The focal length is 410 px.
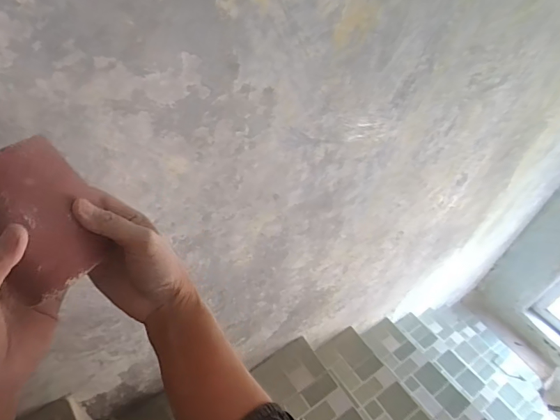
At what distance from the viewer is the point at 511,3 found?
0.635 m

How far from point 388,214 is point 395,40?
460 mm

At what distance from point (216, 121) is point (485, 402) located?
5.954 feet

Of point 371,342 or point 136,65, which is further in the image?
point 371,342

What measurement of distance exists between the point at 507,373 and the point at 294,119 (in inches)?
90.21

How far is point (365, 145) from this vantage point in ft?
2.154

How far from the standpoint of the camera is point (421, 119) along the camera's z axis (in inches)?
28.11

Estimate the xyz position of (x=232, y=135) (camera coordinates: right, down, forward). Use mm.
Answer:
(-54, -85, 467)

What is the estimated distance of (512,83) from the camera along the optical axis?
0.844 meters

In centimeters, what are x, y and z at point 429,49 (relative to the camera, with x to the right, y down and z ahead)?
(21.0, -22.6, 58.4)

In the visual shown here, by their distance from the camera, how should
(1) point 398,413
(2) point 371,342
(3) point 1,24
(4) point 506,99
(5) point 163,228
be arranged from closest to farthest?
(3) point 1,24 → (5) point 163,228 → (4) point 506,99 → (1) point 398,413 → (2) point 371,342

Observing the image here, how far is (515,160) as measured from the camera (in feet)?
4.262

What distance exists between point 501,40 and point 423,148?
0.218 metres

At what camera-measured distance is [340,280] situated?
103.3 cm

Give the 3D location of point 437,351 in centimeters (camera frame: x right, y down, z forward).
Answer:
(70.9, 63.9, 181.7)

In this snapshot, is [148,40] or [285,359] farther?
[285,359]

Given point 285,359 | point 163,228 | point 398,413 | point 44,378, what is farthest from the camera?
point 398,413

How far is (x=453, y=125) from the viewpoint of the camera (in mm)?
814

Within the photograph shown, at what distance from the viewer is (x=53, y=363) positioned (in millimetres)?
539

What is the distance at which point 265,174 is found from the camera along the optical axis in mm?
549

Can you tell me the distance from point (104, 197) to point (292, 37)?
250mm

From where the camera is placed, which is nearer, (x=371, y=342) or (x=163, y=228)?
(x=163, y=228)

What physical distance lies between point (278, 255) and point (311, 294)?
0.268 meters
